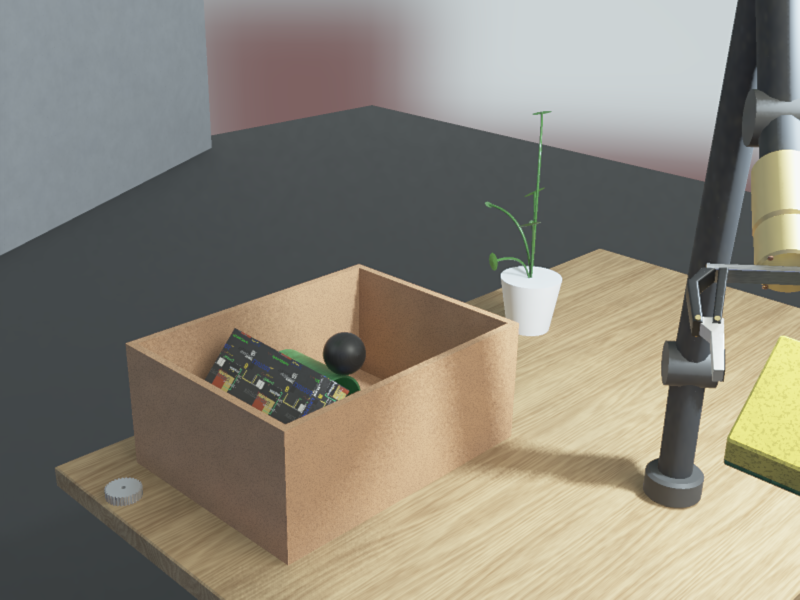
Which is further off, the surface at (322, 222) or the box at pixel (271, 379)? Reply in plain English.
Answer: Out of the surface at (322, 222) and the box at pixel (271, 379), the one further from the camera is the surface at (322, 222).
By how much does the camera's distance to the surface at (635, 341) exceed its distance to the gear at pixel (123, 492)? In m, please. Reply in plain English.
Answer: Seen from the camera, the surface at (635, 341) lies further off than the gear at pixel (123, 492) by about 0.5 m.
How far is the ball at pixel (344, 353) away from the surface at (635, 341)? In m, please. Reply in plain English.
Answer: The direct distance between the ball at pixel (344, 353) and the surface at (635, 341) works out to 0.6 m.
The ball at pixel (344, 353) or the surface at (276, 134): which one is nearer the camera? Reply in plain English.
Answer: Looking at the ball at pixel (344, 353) and the surface at (276, 134), the camera sits closer to the ball at pixel (344, 353).
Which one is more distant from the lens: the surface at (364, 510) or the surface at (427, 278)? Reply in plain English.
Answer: Looking at the surface at (364, 510) and the surface at (427, 278), the one further back is the surface at (427, 278).
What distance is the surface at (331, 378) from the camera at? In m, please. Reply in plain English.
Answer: The distance from the camera to the surface at (331, 378) is 1.3 m.
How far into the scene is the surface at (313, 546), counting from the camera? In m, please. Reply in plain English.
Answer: The surface at (313, 546) sits 1.1 m from the camera.
